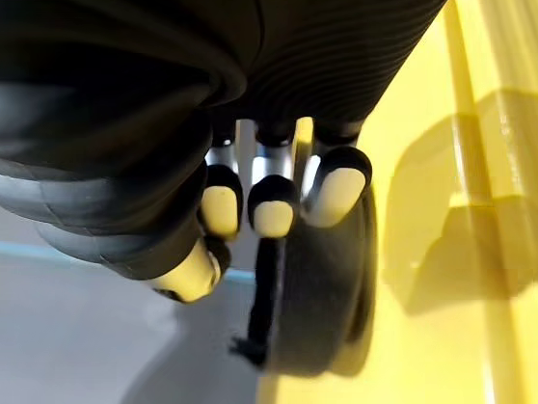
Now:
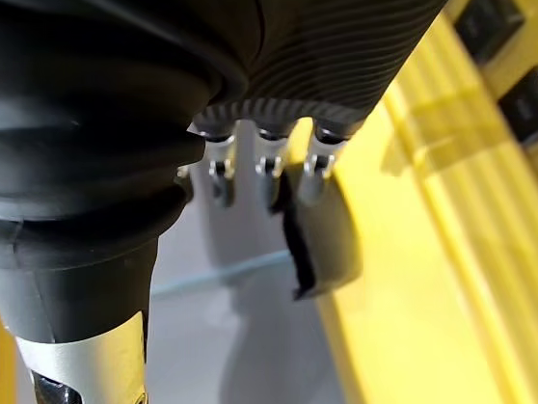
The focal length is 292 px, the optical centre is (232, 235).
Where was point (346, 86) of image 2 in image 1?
on the gripper
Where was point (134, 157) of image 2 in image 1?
on the gripper
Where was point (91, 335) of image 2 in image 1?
on the gripper
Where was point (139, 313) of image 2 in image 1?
on the gripper
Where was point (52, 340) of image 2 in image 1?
moved
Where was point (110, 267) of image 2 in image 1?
on the gripper
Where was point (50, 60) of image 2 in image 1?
on the gripper
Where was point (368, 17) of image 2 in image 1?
on the gripper
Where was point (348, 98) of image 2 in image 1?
on the gripper
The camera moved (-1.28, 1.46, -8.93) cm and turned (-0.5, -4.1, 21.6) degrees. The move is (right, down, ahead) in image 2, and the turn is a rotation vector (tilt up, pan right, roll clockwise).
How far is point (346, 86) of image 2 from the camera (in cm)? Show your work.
Match in image 1: it moves with the camera, so can't triangulate
Depth ≈ 8.8 cm
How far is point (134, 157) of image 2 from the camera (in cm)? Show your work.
Match in image 1: it moves with the camera, so can't triangulate
Depth ≈ 5.2 cm
